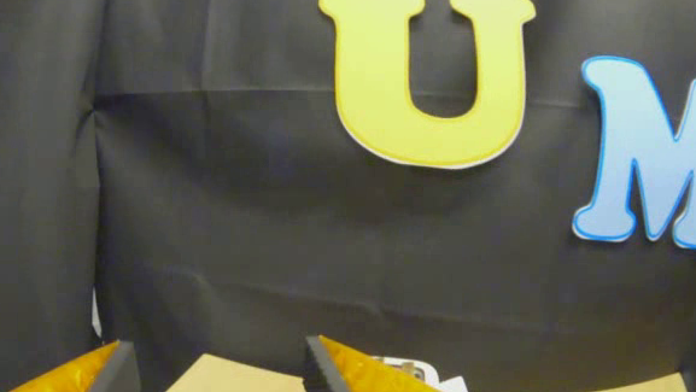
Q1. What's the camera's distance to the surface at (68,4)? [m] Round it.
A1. Estimated at 0.55 m.

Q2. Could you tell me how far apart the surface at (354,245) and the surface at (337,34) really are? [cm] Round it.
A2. Around 39 cm.

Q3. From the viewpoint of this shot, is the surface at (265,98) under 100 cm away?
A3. yes

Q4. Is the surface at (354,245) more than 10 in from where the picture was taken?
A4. yes

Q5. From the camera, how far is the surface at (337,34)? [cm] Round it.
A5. Roughly 59 cm.

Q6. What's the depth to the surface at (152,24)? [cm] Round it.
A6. Its depth is about 64 cm.

